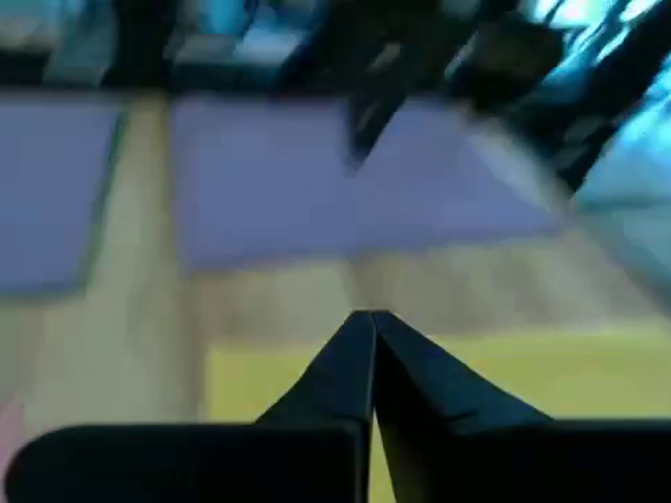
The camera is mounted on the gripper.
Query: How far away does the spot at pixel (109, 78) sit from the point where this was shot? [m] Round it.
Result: 0.43 meters
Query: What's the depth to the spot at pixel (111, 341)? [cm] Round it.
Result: 24 centimeters
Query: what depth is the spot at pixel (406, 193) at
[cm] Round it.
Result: 38 centimeters
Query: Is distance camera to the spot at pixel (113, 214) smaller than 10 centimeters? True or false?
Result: False
